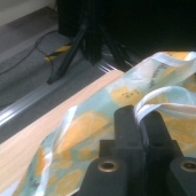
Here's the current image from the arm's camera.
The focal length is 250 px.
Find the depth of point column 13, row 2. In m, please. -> 1.562 m
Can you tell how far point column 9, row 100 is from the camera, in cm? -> 147.0 cm
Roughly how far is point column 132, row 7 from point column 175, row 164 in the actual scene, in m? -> 1.100 m
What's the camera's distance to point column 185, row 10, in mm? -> 911 mm
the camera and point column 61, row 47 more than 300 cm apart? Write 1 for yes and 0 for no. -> 0
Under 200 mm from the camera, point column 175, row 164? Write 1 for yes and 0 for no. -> 1
